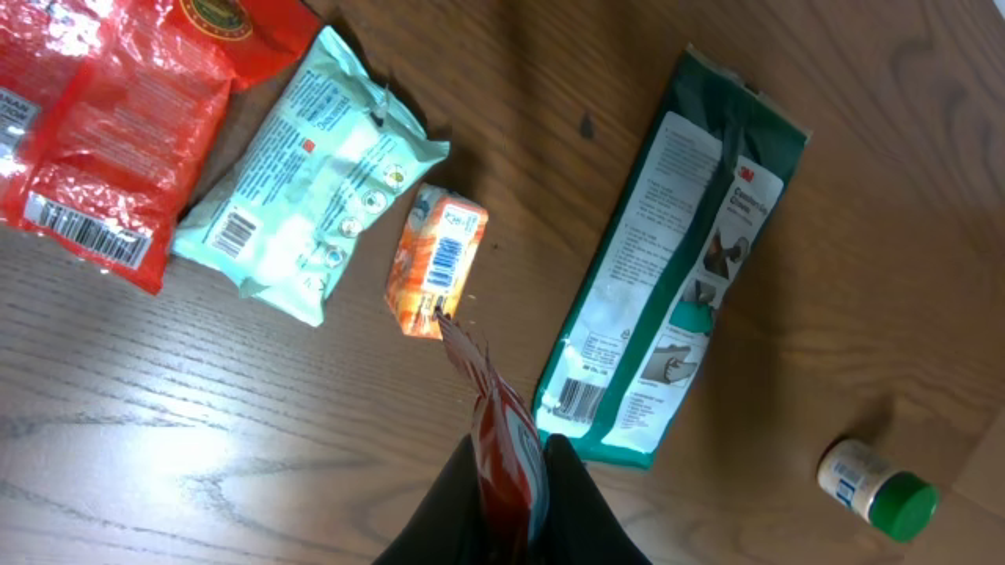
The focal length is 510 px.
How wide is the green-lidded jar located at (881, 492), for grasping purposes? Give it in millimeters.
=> My estimate is 62 millimeters.
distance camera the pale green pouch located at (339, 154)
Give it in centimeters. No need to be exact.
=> Roughly 25 centimeters from the viewpoint.
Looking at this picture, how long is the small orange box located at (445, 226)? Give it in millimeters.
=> It's 75 millimeters long.
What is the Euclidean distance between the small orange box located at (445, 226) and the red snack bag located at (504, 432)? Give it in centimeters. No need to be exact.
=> About 18 centimeters apart.
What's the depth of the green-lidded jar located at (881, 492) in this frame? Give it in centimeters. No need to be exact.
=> The green-lidded jar located at (881, 492) sits about 51 centimeters away.
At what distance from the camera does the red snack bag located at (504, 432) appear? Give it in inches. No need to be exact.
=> I'd estimate 3 inches.
